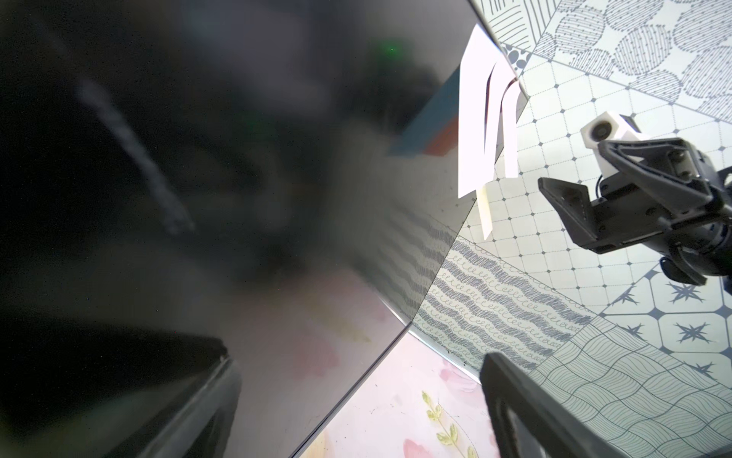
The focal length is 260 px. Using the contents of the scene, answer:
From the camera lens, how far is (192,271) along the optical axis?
66 mm

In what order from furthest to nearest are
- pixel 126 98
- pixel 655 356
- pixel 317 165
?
pixel 655 356 → pixel 317 165 → pixel 126 98

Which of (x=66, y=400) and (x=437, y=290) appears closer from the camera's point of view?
(x=66, y=400)

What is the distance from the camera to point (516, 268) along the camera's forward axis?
0.559 metres

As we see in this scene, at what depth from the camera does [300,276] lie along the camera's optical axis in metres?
0.106

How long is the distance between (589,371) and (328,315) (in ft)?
2.327

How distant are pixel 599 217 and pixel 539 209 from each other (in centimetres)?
24.9

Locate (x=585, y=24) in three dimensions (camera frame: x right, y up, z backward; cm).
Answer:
(34.3, 28.5, -39.2)

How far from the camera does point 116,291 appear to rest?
54mm

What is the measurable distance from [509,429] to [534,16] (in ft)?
1.821

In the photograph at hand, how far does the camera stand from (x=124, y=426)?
0.073m

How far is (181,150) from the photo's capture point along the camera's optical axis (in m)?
0.051

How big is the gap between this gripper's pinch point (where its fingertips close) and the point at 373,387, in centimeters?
48.2

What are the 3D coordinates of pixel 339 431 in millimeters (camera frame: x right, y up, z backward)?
(-37, -327, -431)

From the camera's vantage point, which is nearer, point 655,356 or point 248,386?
point 248,386

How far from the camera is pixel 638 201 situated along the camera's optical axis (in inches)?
10.15

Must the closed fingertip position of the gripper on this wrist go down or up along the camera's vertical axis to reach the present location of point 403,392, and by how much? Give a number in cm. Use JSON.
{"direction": "down", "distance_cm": 27.2}

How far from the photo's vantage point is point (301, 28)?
2.26 inches

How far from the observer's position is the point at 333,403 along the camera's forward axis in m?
0.271

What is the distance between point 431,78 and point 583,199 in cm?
26.8

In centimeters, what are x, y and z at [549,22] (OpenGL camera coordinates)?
(30.1, 30.1, -41.0)

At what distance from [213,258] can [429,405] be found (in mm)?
596

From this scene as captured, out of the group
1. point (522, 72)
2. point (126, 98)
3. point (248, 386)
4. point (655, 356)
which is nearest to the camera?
point (126, 98)

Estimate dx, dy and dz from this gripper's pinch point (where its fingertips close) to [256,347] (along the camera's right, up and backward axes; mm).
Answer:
(-43, 3, -10)

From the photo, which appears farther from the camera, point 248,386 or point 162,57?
point 248,386

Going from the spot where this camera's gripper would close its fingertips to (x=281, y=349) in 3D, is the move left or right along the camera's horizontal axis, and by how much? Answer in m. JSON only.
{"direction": "left", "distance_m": 0.039}

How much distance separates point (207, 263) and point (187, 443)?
1.78 inches
